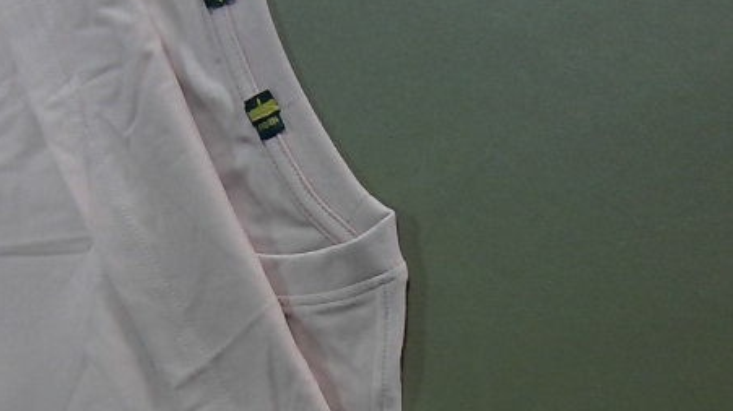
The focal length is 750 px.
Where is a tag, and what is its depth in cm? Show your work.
Location: (260, 108)
Edge pixels: (255, 97), (276, 133)
Apparent size = √((276 − 255)² + (133 − 97)²) = 42 px
True size ≈ 1.7 cm
Depth = focal length × true size / apparent size = 750 × 1.7 / 42 = 30.4 cm
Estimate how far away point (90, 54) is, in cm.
30.6
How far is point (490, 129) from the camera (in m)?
0.27
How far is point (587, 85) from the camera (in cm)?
26.1
